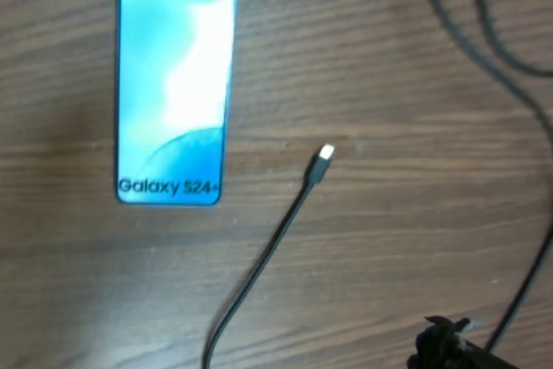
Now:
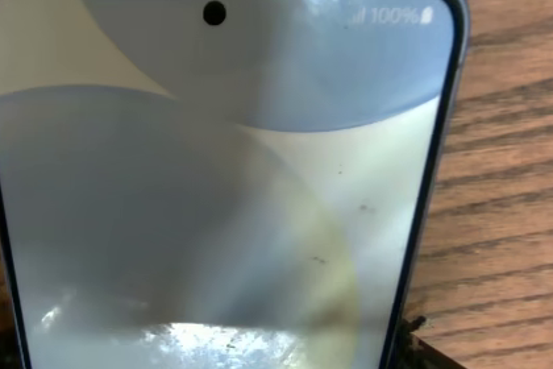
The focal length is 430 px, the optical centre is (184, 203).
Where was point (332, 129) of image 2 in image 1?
[193, 3]
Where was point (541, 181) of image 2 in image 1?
[258, 29]
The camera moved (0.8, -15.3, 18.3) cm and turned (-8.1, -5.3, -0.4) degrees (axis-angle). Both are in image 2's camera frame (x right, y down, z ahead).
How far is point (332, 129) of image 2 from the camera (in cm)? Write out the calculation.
Same point in image 1: (193, 3)
Lens distortion: small
Corrected for the turn = (193, 3) rotated by (8.1, 5.3, 0.4) degrees = (237, -78)
Parallax in y = -78 - 129 = -207 px
Pixels from centre = -78 - 203 = -281 px
Depth = (focal length · move down - pixels from centre · move ahead) / parallax = (430 · (-15.3) - (-281) · 18.3) / (-207) = (-6579 - (-5142.3)) / (-207) = -1436.7 / (-207) = 6.9 cm
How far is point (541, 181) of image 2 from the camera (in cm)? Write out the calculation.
Same point in image 1: (258, 29)
Lens distortion: too large to triangulate
Estimated depth ≈ 8.1 cm
